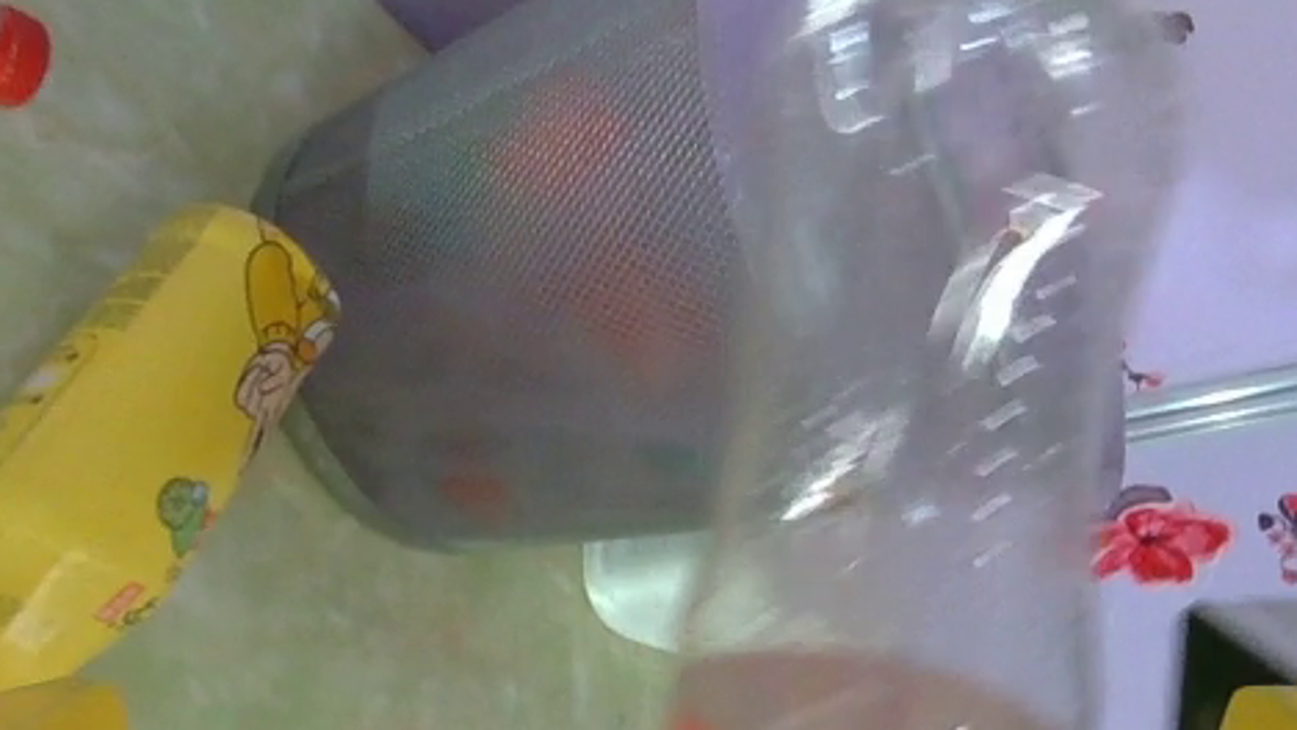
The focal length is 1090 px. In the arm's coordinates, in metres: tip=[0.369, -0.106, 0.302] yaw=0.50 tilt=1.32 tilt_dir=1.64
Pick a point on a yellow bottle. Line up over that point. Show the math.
Yellow bottle: pixel (70, 512)
Spot straight below the gripper: left of the image
Gap right in the image ≈ 0.060 m
Gap up in the image ≈ 0.082 m
Image right, in the arm's axes = (cos(yaw), sin(yaw)) = (cos(0.50), sin(0.50)) = (0.878, 0.479)
Image up, in the arm's axes = (-sin(yaw), cos(yaw)) = (-0.479, 0.878)
Move = gap right · image right + gap up · image up = 0.060 · (0.878, 0.479) + 0.082 · (-0.479, 0.878) = (0.013, 0.101) m
New position = tip + move = (0.369, -0.106) + (0.013, 0.101) = (0.382, -0.005) m
Distance to move = √(0.013² + 0.101²) = 0.102 m
Lined up already (within 0.02 m)? 0.102 ≥ 0.02, so no
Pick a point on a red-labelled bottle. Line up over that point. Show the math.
Red-labelled bottle: pixel (883, 692)
Spot straight below the gripper: left of the image
Gap right in the image ≈ 0.059 m
Gap up in the image ≈ 0.011 m
Image right, in the arm's axes = (cos(yaw), sin(yaw)) = (cos(0.50), sin(0.50)) = (0.878, 0.479)
Image up, in the arm's axes = (-sin(yaw), cos(yaw)) = (-0.479, 0.878)
Move = gap right · image right + gap up · image up = 0.059 · (0.878, 0.479) + 0.011 · (-0.479, 0.878) = (0.047, 0.038) m
New position = tip + move = (0.369, -0.106) + (0.047, 0.038) = (0.416, -0.068) m
Distance to move = √(0.047² + 0.038²) = 0.060 m
Lined up already (within 0.02 m)? 0.060 ≥ 0.02, so no
